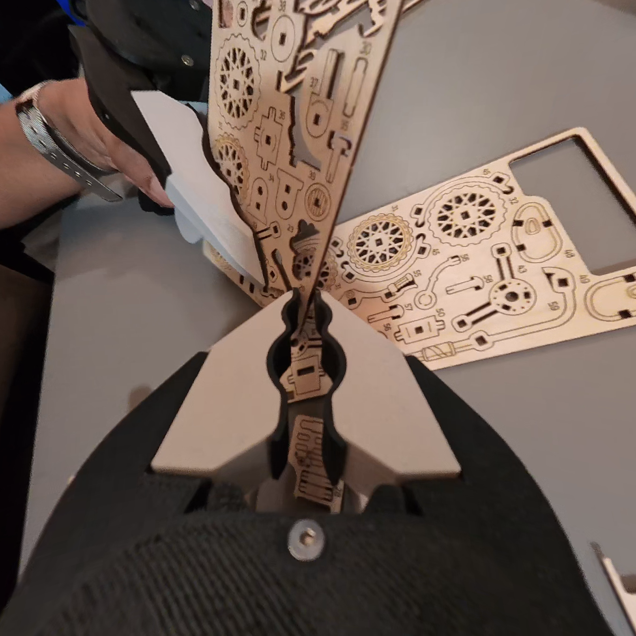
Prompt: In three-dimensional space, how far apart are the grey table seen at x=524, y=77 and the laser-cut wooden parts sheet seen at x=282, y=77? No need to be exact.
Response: It's about 5 inches.

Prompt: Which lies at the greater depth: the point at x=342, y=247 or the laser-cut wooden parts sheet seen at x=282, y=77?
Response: That's the point at x=342, y=247.

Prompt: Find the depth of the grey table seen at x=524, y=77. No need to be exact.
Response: Its depth is about 7 inches.

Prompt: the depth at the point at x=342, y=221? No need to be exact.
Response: Approximately 7 inches.

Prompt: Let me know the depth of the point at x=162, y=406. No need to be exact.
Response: The camera is 3 inches from the point at x=162, y=406.

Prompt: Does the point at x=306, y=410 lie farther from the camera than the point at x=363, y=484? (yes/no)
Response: yes

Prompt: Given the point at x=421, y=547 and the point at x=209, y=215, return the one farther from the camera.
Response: That would be the point at x=209, y=215.

